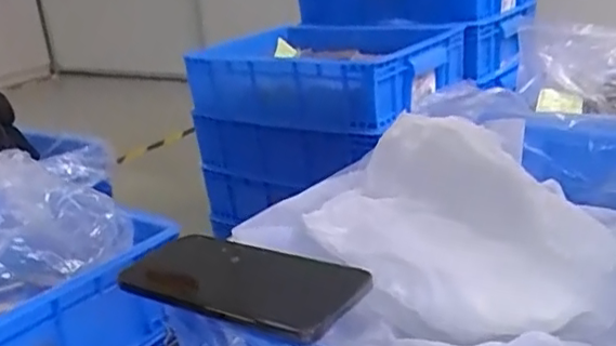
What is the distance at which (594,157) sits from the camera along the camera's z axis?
60.3 cm

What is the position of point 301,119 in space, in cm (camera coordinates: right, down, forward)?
(-1.1, -8.8, 108.6)

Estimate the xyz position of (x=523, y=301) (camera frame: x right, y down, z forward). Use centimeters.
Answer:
(14.2, 8.5, 43.3)

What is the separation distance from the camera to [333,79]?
1.00 meters

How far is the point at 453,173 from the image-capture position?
1.689 feet

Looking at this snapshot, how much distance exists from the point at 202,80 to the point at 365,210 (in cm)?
79.0

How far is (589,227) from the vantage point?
0.44 metres

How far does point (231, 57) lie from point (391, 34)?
30.8cm

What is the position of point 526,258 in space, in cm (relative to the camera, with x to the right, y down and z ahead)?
(15.0, 5.9, 45.1)

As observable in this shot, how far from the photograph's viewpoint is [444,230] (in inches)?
19.56

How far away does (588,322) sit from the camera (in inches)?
16.95

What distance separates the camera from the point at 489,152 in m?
0.50

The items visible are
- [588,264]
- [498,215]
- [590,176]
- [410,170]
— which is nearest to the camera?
[588,264]

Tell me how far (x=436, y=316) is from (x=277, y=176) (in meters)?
0.68

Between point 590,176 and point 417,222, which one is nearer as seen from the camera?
point 417,222

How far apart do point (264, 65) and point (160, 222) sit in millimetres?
467

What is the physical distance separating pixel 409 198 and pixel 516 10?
74.0 cm

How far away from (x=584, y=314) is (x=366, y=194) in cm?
18.5

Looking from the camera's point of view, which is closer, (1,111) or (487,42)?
(487,42)

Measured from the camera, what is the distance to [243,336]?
382 mm

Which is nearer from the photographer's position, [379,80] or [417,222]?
[417,222]

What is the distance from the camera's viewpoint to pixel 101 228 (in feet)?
2.48

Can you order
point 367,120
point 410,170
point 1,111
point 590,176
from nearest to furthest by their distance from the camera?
point 410,170, point 590,176, point 367,120, point 1,111
